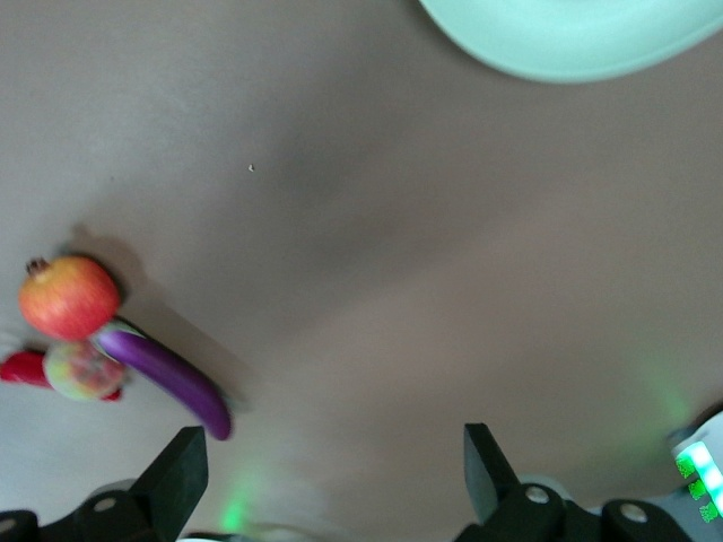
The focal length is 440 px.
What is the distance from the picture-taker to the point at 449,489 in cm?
67.3

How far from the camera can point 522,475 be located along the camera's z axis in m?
0.621

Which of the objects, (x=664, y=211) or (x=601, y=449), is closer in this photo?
(x=664, y=211)

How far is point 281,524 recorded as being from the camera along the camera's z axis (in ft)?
2.748

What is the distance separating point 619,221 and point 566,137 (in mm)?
90

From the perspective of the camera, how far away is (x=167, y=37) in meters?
0.283

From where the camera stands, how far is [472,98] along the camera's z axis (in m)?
0.290

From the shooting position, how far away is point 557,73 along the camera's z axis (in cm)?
25.8

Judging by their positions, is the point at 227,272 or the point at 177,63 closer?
the point at 177,63

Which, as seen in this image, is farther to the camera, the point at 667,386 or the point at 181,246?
the point at 667,386

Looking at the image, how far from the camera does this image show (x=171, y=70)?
0.297 meters

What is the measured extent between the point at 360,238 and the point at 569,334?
230 mm

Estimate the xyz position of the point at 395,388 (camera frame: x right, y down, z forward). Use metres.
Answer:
(0.037, 0.136, 0.513)

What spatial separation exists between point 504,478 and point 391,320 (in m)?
0.323

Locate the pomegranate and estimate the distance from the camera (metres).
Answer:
(68, 297), 0.376 metres

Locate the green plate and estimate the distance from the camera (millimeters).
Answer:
(576, 34), 251 millimeters

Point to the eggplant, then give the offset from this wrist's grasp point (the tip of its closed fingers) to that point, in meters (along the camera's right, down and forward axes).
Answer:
[170, 379], offset (-0.206, 0.060, 0.323)

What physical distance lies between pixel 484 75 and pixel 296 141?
138 mm

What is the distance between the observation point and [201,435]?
146 mm

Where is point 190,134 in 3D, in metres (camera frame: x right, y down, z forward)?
(-0.131, -0.104, 0.327)
